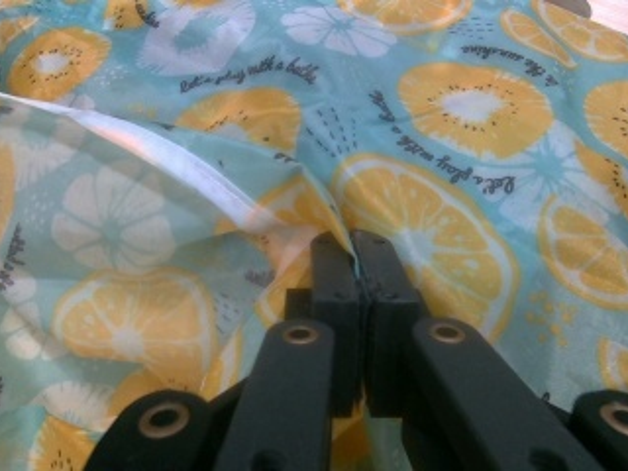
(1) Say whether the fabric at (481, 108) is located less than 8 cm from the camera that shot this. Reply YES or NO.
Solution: NO.
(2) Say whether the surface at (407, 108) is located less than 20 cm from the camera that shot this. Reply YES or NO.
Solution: YES.
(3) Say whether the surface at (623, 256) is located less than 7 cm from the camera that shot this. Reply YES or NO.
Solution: NO.
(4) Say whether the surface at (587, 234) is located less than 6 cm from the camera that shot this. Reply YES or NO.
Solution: NO.
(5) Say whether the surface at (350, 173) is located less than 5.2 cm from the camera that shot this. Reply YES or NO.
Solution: NO.
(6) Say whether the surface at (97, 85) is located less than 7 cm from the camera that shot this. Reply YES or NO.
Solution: NO.
